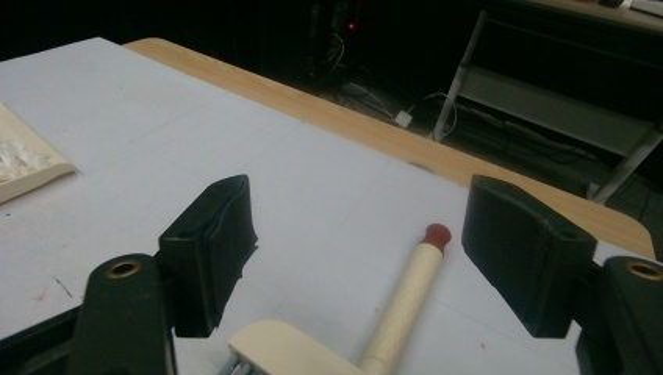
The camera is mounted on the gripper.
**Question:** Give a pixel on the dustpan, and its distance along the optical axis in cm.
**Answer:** <27, 172>, 28.4 centimetres

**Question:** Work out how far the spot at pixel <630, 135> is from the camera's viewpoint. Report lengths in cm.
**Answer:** approx. 128.4 centimetres

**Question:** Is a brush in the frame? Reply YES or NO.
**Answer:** YES

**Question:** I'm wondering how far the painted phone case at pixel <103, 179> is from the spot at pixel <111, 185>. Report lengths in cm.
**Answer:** I can't see the painted phone case here.

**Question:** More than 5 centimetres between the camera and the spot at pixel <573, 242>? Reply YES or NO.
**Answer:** YES

